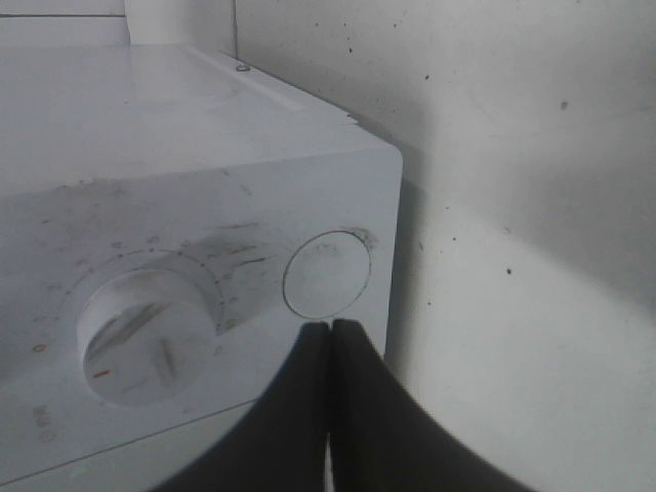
Operator: Is pixel [571, 120] nearer to the point the photo was taken from than pixel [171, 55]?
Robot: Yes
Operator: Depth-wise, which is further back, pixel [26, 186] or pixel [527, 377]?
Robot: pixel [527, 377]
Operator: Going by depth from the camera, is pixel [166, 25] the nearer one relative to pixel [496, 39]?
Robot: No
Operator: Let me check the distance from pixel [26, 186] to pixel [571, 120]. In centimeters, please. Leave out the unit.
Robot: 14.4
Operator: If you measured straight from pixel [496, 39] to pixel [166, 25] with a ruler, what would you get (centimeters)? Leave out the unit.
Robot: 53.2
